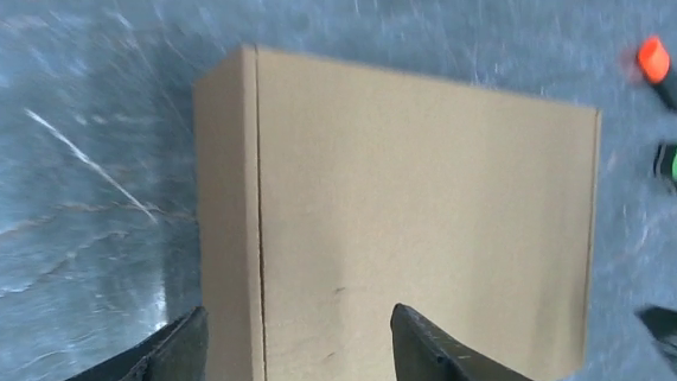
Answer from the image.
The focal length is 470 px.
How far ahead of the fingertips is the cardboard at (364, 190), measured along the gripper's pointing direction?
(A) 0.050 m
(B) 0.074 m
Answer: B
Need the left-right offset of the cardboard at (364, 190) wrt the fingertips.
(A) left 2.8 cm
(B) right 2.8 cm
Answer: B
